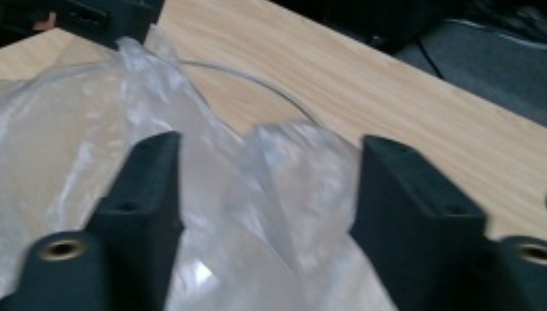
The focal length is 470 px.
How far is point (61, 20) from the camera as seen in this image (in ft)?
0.652

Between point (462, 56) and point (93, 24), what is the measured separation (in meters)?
1.778

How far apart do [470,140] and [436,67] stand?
1362mm

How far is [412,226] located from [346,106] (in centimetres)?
39.4

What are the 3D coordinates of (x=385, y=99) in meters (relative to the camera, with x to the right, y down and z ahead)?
(0.111, -0.057, 0.481)

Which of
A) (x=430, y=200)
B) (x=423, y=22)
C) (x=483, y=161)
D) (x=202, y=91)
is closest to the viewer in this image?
(x=430, y=200)

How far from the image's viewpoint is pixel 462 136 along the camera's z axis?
44.5 cm

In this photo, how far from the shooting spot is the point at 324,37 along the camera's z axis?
1.853 ft

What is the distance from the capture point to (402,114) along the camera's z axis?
1.519 feet

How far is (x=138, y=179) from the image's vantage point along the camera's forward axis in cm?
8.2

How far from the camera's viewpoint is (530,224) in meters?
0.374

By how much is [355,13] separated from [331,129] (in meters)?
1.295

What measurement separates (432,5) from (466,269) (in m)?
1.813

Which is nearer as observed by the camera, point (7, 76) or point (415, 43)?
point (7, 76)

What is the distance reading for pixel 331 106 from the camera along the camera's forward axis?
467 mm

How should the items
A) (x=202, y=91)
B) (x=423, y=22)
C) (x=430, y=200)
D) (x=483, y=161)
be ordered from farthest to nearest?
(x=423, y=22) → (x=202, y=91) → (x=483, y=161) → (x=430, y=200)

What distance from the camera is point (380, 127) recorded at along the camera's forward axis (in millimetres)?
449

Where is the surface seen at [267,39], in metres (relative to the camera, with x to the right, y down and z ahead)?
(-0.009, -0.138, 0.553)

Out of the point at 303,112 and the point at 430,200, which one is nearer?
the point at 430,200

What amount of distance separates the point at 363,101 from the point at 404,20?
1.254m

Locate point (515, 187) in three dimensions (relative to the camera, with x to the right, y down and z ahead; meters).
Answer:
(0.197, 0.026, 0.402)

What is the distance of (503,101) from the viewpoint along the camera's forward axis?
5.212 feet
